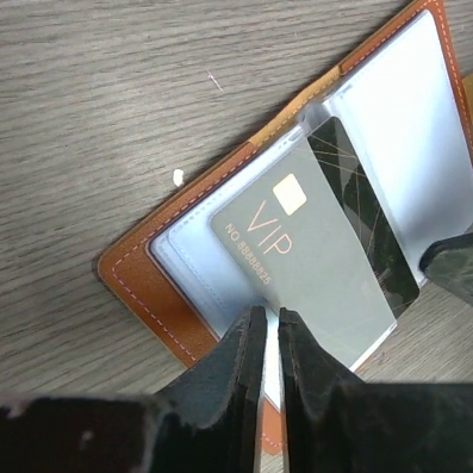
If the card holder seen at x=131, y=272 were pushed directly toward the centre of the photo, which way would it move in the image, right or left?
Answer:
right
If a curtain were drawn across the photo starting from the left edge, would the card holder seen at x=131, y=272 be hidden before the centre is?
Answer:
yes
